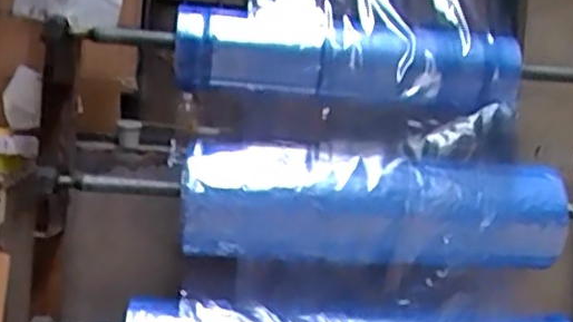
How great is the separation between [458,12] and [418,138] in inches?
14.62

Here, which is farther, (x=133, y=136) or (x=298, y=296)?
(x=133, y=136)

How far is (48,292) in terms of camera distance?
5.988ft

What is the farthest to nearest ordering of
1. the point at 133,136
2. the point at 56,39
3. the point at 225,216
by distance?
the point at 133,136 → the point at 56,39 → the point at 225,216

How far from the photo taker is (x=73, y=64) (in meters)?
1.827

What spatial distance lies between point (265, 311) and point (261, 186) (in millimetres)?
324

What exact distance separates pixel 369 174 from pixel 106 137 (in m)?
0.927

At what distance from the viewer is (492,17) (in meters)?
1.844

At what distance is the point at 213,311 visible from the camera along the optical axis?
181.7 centimetres

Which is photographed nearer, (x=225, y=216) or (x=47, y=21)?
(x=225, y=216)

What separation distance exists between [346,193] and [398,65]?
34.7cm

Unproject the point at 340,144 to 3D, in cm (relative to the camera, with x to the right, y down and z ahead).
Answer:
(13.3, -4.1, 171.3)

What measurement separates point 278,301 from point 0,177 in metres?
0.801

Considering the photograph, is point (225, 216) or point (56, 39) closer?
point (225, 216)

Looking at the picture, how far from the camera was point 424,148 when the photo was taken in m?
1.841

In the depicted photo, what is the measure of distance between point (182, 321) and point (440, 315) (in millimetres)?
664

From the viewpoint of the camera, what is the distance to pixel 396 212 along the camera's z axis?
1.754m

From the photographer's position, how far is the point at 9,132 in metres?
1.911

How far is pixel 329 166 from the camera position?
1722 mm

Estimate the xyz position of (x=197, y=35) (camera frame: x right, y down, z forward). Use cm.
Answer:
(-21.6, -30.7, 170.7)

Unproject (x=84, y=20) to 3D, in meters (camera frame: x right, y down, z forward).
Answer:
(-0.536, -0.372, 1.865)

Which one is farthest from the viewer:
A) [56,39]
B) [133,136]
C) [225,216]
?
[133,136]

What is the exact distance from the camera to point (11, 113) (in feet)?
6.304
